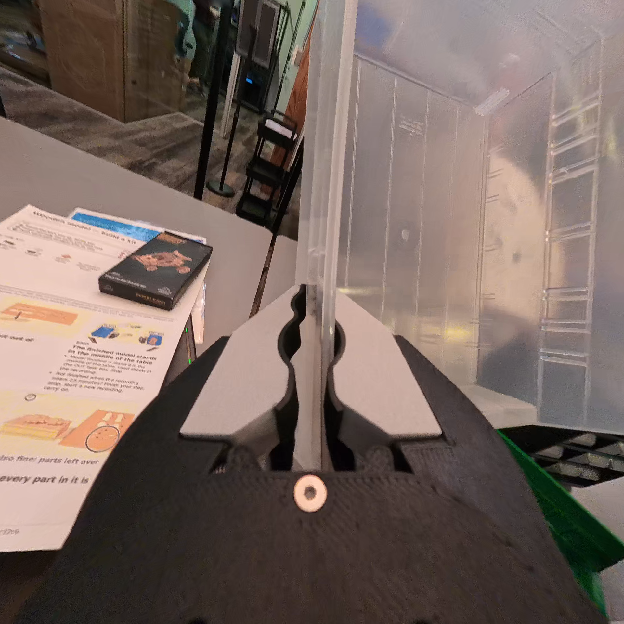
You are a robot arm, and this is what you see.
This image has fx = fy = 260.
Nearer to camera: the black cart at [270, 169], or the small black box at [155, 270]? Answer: small black box
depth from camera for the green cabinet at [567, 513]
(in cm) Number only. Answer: 34.4
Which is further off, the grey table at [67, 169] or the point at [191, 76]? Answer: point at [191, 76]
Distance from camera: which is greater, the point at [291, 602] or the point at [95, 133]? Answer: point at [95, 133]
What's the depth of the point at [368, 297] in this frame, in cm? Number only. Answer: 20.7
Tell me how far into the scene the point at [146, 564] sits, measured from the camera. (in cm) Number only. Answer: 4.1
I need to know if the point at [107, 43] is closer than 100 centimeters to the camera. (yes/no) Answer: No.
